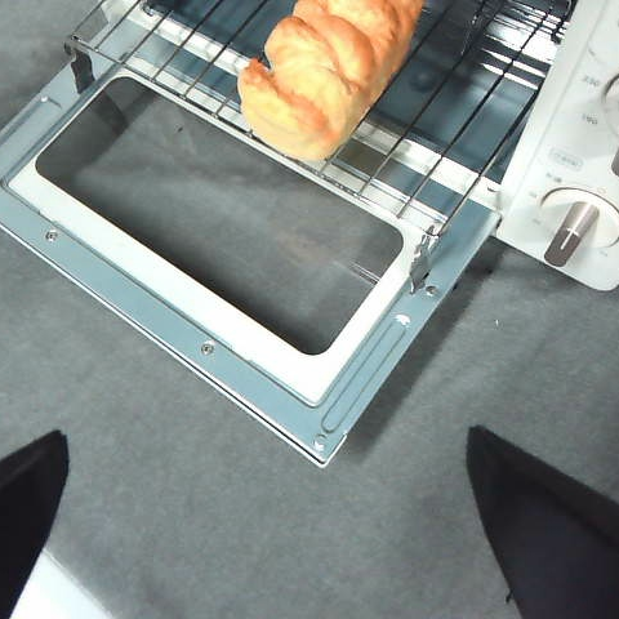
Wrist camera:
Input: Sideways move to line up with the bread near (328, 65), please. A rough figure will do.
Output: My estimate is 1 inch to the right.
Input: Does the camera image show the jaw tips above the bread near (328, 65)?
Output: No.
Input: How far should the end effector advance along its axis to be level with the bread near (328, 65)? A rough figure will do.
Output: 7 inches ahead.
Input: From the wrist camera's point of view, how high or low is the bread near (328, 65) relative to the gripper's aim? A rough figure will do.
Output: The bread near (328, 65) is 3 inches up.
